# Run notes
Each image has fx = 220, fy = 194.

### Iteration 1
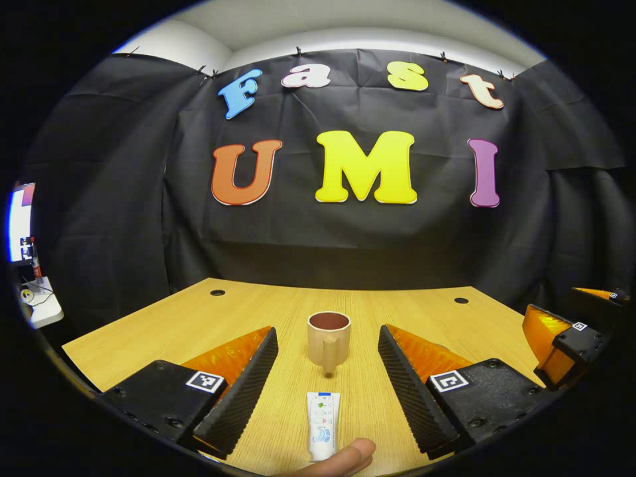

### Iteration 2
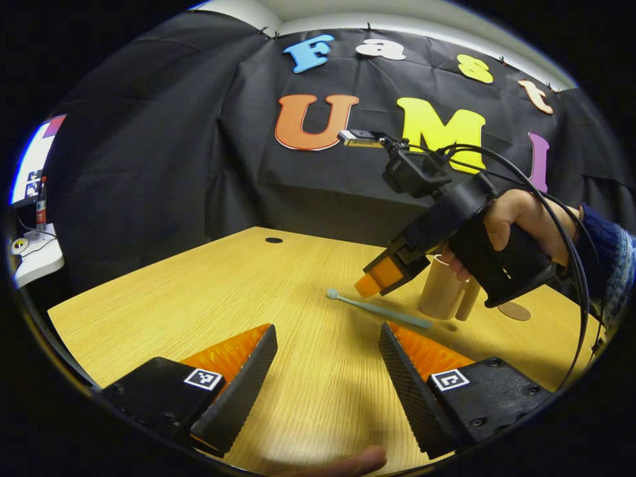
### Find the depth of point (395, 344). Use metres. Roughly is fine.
around 0.11 metres

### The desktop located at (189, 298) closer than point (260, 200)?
yes

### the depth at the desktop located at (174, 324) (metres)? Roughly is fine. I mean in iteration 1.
around 0.39 metres

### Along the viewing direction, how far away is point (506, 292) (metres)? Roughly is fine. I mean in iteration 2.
around 0.14 metres

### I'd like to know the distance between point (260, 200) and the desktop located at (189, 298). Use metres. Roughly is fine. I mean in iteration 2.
around 0.53 metres

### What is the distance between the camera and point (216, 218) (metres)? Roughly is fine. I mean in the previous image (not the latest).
around 0.72 metres

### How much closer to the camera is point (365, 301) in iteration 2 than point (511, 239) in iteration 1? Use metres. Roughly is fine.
0.24 metres

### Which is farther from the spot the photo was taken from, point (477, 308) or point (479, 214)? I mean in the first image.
point (479, 214)

